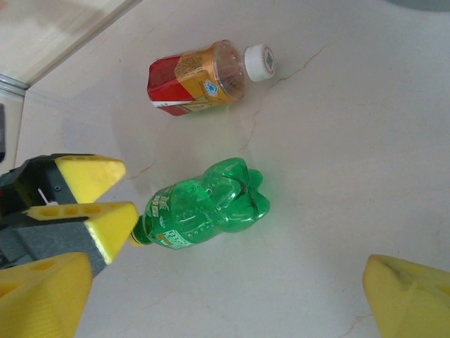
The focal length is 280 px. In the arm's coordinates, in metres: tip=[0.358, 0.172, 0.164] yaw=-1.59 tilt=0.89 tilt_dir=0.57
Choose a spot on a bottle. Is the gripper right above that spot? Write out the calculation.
Bottle: pixel (199, 80)
Spot straight below the gripper: (335, 251)
Offset right in the image ≈ -0.096 m
Offset up in the image ≈ 0.151 m
Image right, in the arm's axes = (cos(yaw), sin(yaw)) = (cos(-1.59), sin(-1.59)) = (-0.019, -1.000)
Image up, in the arm's axes = (-sin(yaw), cos(yaw)) = (1.000, -0.019)
Move = offset right · image right + offset up · image up = -0.096 · (-0.019, -1.000) + 0.151 · (1.000, -0.019) = (0.153, 0.093) m
Target = tip + move = (0.358, 0.172) + (0.153, 0.093) = (0.511, 0.265) m
Length of the move = √(0.153² + 0.093²) = 0.179 m
Lined up (within 0.02 m)? 0.179 ≥ 0.02, so no
